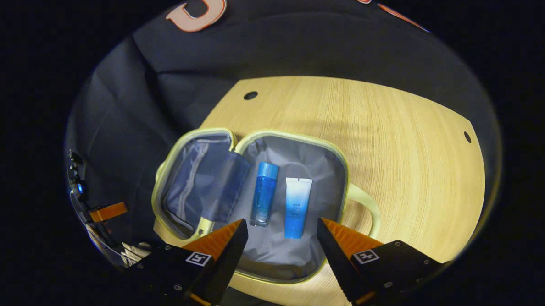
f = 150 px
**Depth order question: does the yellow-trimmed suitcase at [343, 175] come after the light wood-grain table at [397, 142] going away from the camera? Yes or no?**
no

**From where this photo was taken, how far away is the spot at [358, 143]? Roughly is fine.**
roughly 29 centimeters

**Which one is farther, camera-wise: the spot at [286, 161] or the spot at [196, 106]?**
the spot at [196, 106]

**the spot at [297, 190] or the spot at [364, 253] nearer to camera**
the spot at [364, 253]

